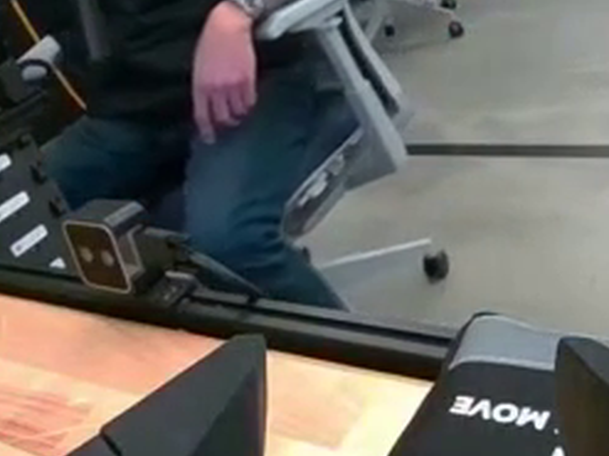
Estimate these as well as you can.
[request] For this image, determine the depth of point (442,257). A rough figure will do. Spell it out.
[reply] five feet
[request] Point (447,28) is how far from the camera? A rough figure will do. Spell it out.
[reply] eight feet
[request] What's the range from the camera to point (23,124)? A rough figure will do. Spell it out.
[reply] three feet
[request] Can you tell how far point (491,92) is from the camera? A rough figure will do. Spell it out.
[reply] seven feet
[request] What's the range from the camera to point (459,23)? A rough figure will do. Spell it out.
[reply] eight feet
